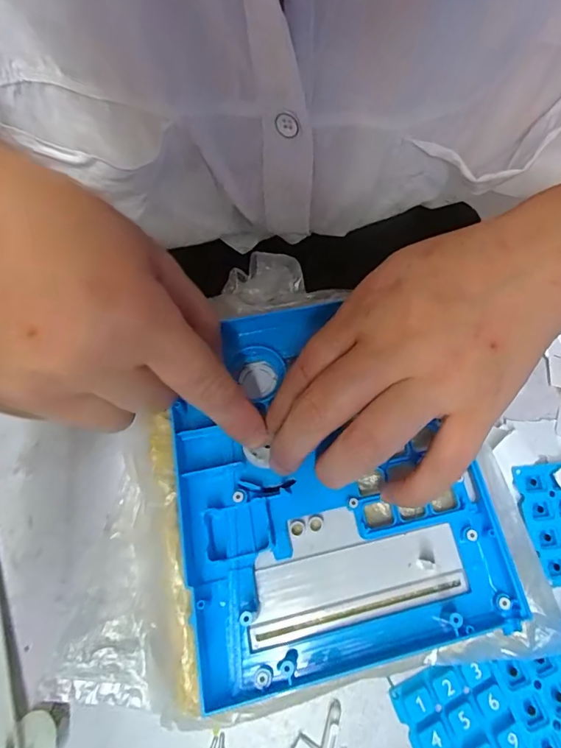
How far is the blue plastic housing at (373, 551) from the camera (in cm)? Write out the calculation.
Endpoints: (265, 312), (366, 670)
Physical size: about 17.6 cm
Size in pixels = sqrt((366 - 265)^2 + (670 - 312)^2) = 372 px
Focal length: about 460 px
Distance from the camera = focal length * physical size / size in pixels = 460 * 17.6 / 372 = 21.8 cm
